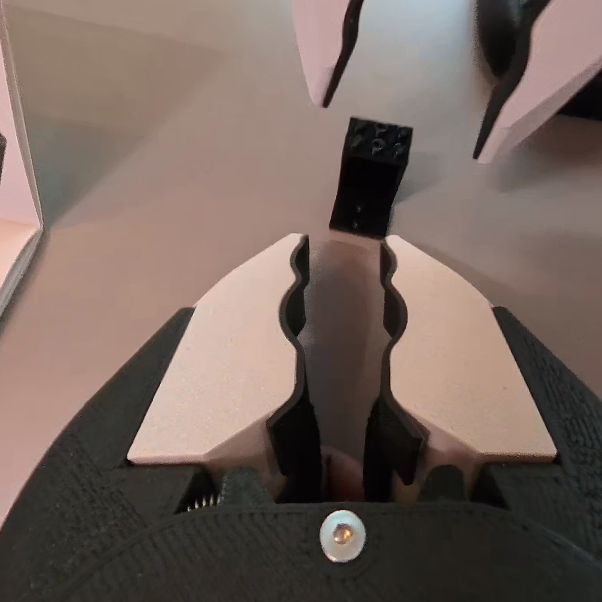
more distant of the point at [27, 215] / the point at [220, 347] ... The point at [27, 215]
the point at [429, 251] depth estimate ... 6.2 inches
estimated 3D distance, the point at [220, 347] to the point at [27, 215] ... 4.7 inches
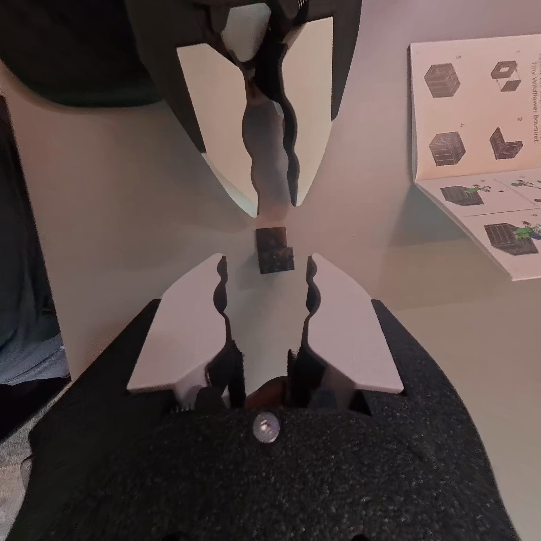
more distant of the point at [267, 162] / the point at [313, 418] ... The point at [267, 162]
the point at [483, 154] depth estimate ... 7.2 inches
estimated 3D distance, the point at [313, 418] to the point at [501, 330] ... 10.1 inches
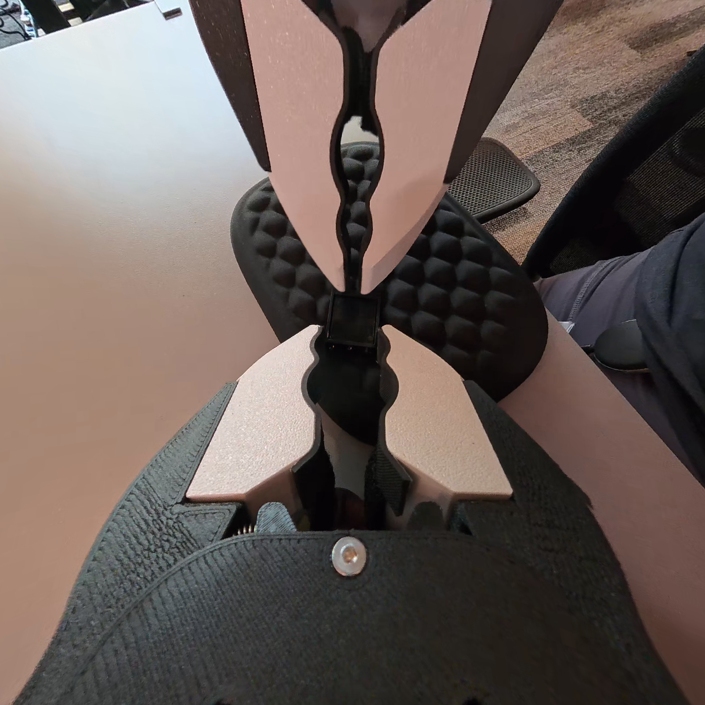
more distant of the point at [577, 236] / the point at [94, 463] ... The point at [577, 236]
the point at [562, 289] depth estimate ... 10.5 inches
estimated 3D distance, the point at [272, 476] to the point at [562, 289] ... 11.8 inches
